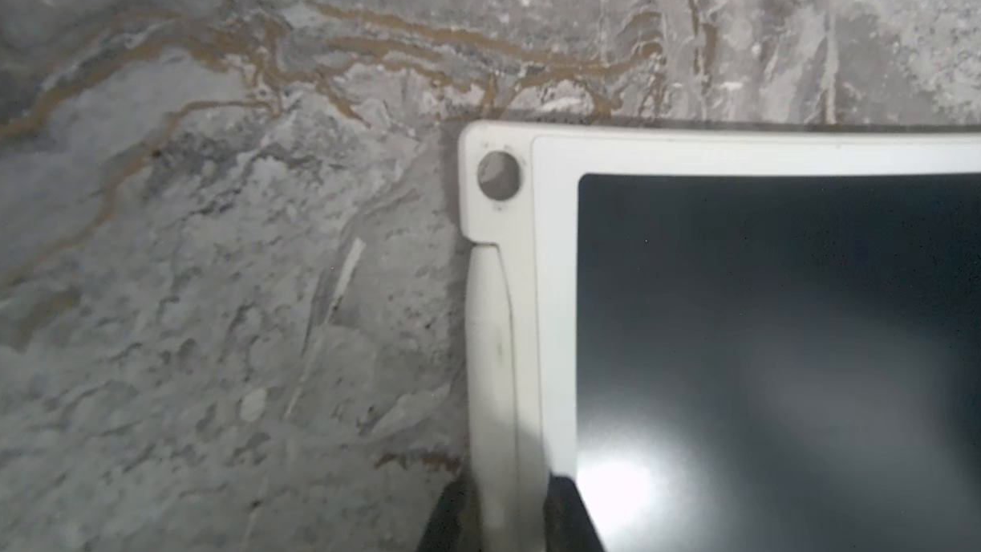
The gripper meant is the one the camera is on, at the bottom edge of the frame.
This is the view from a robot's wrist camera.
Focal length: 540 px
the move, not forward, that aims the claw at the tablet at pixel (828,348), in cm? Round it. Digits only. Positive means right and up. (+6, +2)
The tablet at pixel (828,348) — how far ahead of the fingertips along the approach axis, in cm? Round it. Digits only. 2
